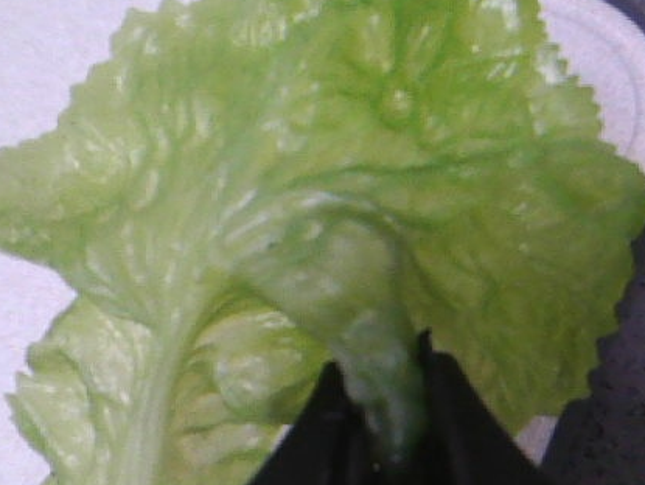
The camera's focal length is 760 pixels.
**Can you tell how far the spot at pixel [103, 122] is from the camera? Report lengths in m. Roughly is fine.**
I'd say 0.16 m.

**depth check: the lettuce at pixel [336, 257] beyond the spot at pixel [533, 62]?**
No.

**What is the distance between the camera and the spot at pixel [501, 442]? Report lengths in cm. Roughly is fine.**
Roughly 9 cm.

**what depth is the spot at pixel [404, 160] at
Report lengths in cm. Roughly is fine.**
Close to 14 cm.

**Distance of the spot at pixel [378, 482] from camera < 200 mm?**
Yes.

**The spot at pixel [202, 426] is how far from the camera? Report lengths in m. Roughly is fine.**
Estimated at 0.13 m.

